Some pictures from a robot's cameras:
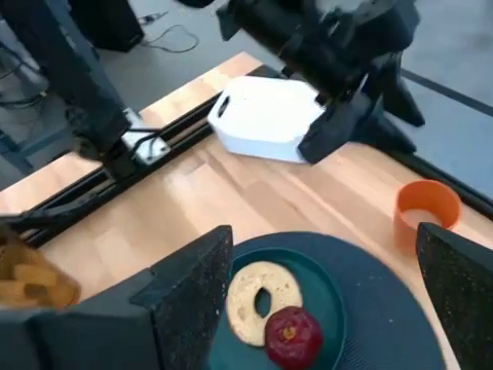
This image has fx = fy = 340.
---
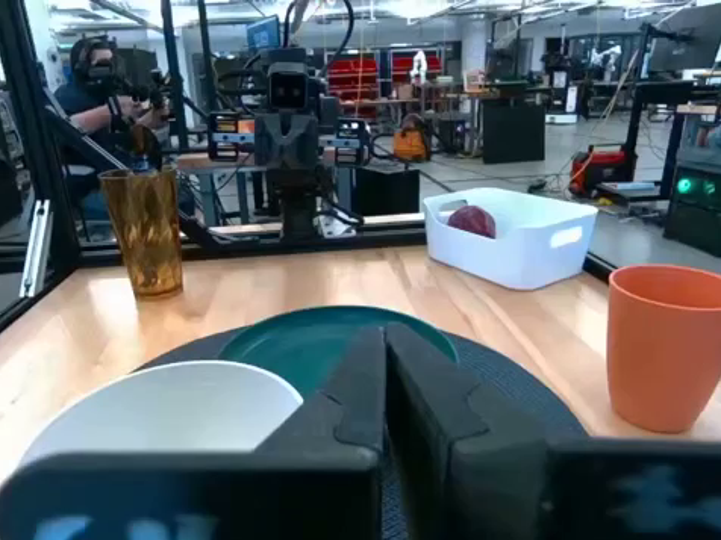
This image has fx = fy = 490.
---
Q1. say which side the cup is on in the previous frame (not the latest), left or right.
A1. right

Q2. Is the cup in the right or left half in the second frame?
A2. right

